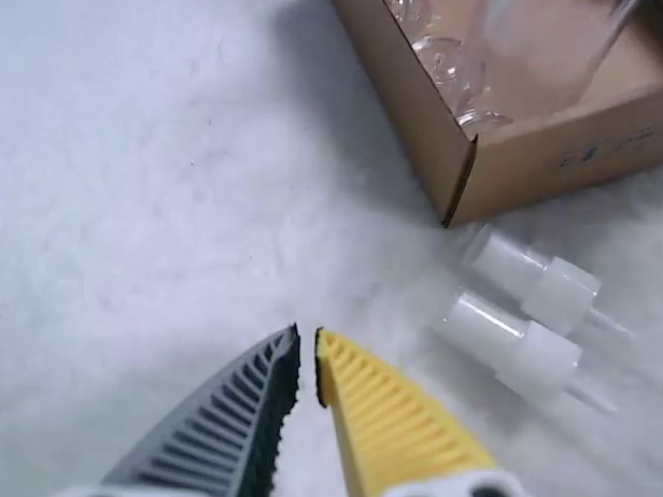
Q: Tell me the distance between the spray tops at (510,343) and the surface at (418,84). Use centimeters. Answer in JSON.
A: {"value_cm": 10}
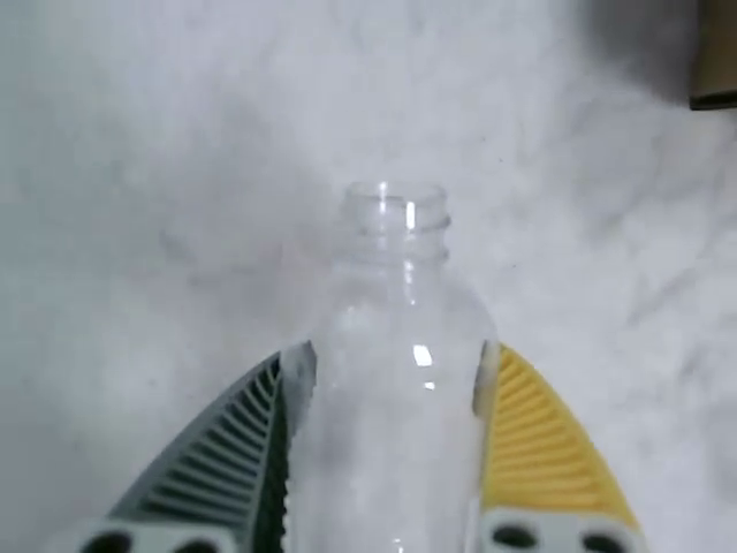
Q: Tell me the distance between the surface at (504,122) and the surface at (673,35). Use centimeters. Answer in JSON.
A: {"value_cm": 5}
